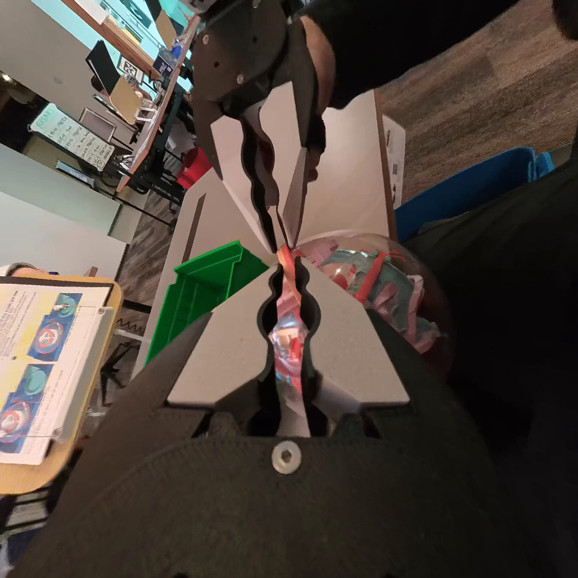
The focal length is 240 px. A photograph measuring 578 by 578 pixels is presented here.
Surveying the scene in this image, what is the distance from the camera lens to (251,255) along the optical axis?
361mm

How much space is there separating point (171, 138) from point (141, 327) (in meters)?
2.465

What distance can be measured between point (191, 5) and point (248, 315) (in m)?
0.203

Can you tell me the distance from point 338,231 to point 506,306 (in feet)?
0.518

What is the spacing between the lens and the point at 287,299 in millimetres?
163

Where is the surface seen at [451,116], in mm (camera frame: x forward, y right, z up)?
(1059, 709, 753)

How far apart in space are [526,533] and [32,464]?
1.837 feet

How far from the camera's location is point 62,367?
0.404m

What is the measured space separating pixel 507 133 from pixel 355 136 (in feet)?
2.942

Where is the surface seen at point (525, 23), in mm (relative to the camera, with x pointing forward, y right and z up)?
(975, 952, 1065)

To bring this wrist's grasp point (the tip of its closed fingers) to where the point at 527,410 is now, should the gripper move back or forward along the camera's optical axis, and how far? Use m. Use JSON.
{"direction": "forward", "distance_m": 0.029}

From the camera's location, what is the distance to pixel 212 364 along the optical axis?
7.3 centimetres

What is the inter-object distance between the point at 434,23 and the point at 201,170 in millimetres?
2985

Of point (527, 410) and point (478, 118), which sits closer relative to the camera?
point (527, 410)

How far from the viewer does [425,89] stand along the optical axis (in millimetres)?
1205

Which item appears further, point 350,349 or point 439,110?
point 439,110

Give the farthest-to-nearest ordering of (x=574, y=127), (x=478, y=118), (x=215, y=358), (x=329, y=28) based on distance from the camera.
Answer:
1. (x=478, y=118)
2. (x=574, y=127)
3. (x=329, y=28)
4. (x=215, y=358)

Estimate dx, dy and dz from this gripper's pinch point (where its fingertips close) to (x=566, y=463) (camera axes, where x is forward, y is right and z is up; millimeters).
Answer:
(9, 184, -131)

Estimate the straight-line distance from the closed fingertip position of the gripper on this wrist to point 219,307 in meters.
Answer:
0.065

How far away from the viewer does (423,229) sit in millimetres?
569

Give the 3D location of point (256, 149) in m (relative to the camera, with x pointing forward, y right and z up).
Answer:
(0.180, -0.024, 0.104)

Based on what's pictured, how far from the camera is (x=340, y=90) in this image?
0.226 meters

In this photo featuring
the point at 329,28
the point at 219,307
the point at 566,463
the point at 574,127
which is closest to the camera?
the point at 219,307

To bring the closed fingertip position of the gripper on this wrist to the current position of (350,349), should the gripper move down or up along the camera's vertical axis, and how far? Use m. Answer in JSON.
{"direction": "down", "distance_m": 0.035}

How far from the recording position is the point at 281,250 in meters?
0.160

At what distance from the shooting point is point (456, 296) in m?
0.241

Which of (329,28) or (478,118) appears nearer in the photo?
(329,28)
